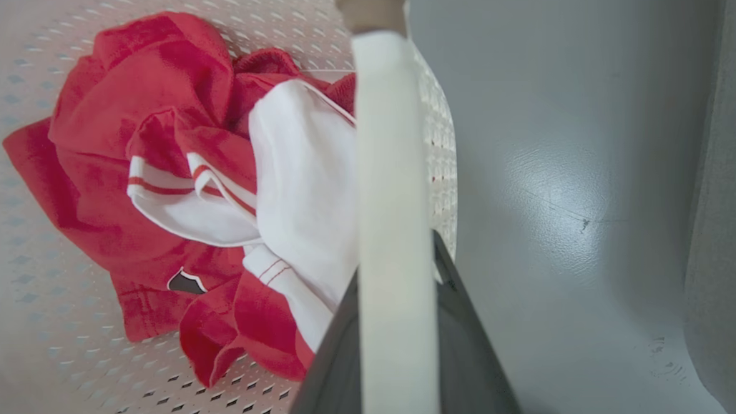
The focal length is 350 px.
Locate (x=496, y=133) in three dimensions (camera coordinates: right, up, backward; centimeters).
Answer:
(14.0, 8.0, -37.1)

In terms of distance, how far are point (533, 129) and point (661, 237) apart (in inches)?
6.46

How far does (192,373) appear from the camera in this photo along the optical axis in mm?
213

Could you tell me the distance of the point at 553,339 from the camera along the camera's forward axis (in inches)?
14.54

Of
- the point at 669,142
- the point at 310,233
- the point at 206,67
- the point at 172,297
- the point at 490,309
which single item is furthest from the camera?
the point at 490,309

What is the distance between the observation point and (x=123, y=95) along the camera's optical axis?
6.77 inches

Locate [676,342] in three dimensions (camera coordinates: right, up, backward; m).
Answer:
(0.311, -0.137, -0.323)

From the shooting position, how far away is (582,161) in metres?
0.344

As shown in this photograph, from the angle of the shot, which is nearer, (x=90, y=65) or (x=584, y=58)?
(x=90, y=65)

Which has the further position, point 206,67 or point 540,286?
point 540,286

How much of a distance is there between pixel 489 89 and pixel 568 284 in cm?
22.6

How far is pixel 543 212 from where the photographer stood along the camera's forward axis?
362mm

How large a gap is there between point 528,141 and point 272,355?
32.0 cm

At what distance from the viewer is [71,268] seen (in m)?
0.232

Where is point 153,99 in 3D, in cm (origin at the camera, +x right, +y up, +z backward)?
(-9.9, 5.0, -16.8)

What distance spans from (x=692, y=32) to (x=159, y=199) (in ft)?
1.467

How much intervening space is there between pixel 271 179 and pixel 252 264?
39 millimetres

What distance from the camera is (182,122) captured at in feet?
0.525

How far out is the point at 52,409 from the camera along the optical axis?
0.186 m

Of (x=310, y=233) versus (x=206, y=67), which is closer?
(x=310, y=233)

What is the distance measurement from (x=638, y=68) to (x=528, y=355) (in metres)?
0.320

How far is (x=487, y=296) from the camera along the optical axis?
0.392 m

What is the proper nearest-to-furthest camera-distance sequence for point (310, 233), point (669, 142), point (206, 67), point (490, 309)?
1. point (310, 233)
2. point (206, 67)
3. point (669, 142)
4. point (490, 309)
